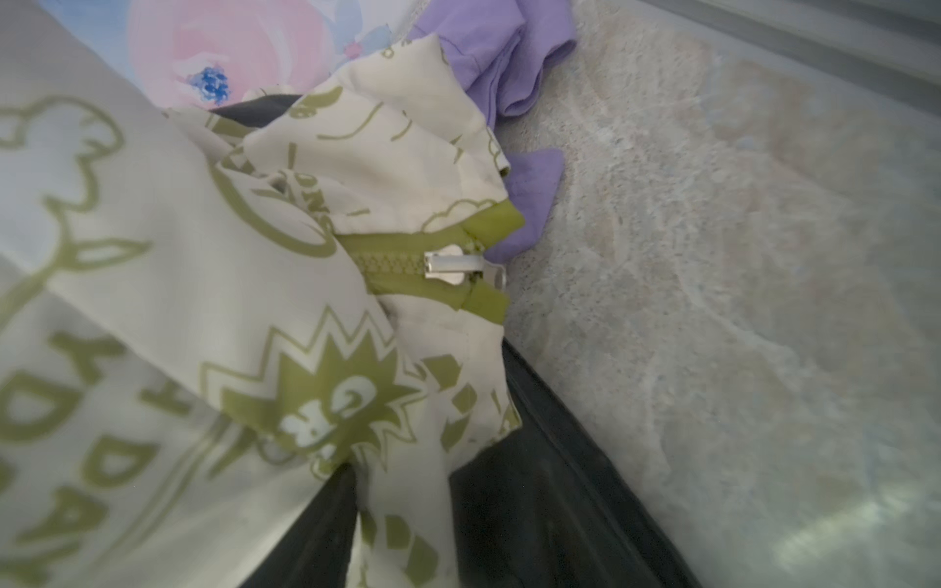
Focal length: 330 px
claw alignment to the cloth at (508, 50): right by 3.6 cm and up by 11.7 cm
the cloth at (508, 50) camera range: 17.4 cm
